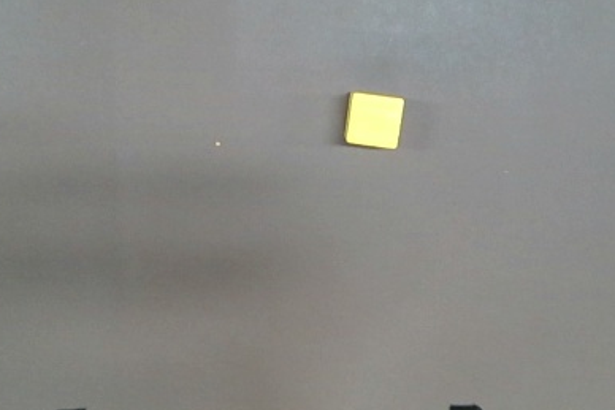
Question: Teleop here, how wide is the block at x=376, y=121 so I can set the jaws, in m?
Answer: roughly 0.056 metres

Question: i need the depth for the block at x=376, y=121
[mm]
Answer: roughly 589 millimetres

